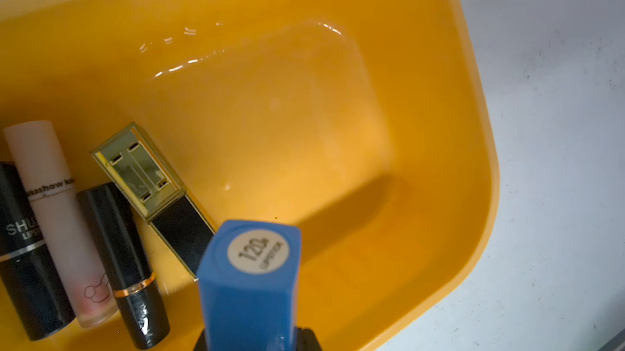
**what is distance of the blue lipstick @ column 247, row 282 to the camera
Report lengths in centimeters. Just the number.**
5.6

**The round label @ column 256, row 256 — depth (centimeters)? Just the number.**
6.0

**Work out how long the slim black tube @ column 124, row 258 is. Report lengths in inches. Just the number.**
3.1

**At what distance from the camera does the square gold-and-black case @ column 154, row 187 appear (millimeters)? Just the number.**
137

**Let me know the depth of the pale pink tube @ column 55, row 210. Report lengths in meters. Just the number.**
0.130

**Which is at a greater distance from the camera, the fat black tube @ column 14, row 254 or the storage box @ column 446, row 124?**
storage box

